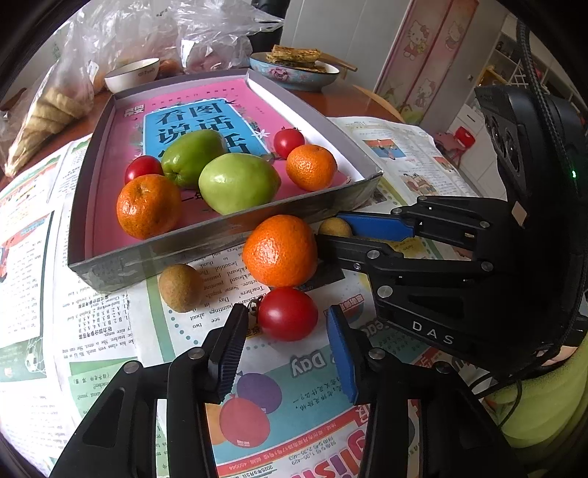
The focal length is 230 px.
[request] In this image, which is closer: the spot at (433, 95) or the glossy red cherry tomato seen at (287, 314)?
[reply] the glossy red cherry tomato seen at (287, 314)
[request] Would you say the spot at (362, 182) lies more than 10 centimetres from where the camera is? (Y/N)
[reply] Y
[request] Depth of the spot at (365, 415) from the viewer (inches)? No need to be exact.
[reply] around 4 inches
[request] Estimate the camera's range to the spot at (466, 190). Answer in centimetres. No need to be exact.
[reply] around 29 centimetres
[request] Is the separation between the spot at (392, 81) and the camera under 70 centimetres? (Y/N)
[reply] N
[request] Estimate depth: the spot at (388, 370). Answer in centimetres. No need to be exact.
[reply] around 6 centimetres
